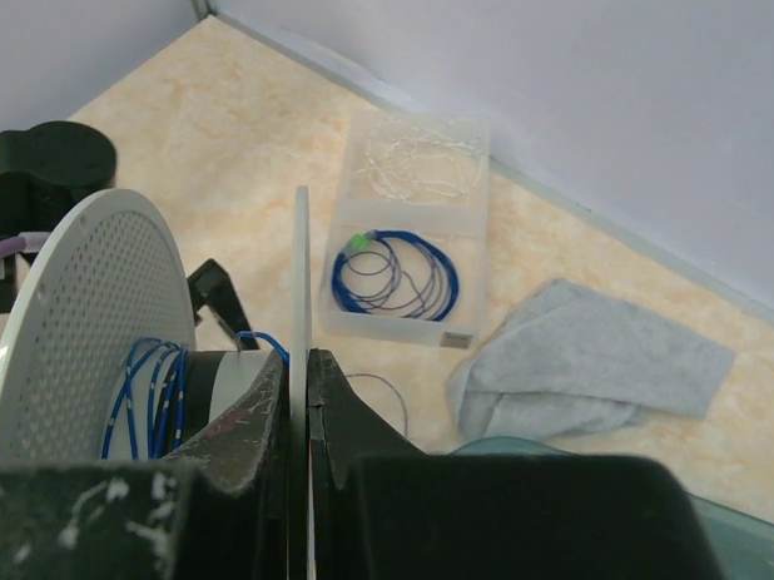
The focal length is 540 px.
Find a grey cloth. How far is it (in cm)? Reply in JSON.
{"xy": [588, 361], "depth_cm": 52.1}
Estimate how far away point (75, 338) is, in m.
0.147
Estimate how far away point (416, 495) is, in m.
0.033
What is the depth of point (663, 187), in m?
0.589
